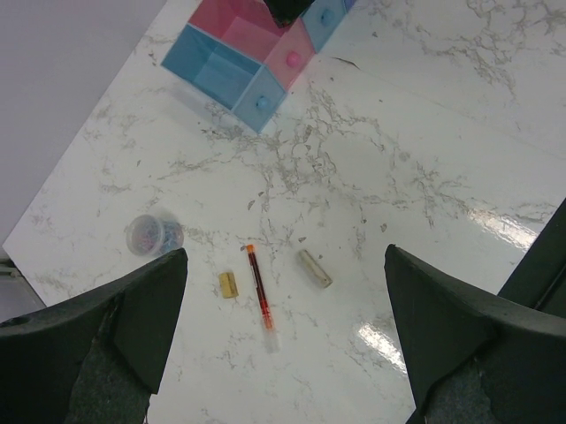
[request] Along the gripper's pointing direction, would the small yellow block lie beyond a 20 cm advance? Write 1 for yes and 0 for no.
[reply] 0
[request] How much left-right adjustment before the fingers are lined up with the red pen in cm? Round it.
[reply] 2 left
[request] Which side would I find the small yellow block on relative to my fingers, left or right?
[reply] left
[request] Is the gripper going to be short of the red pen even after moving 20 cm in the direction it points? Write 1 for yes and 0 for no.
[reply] 0
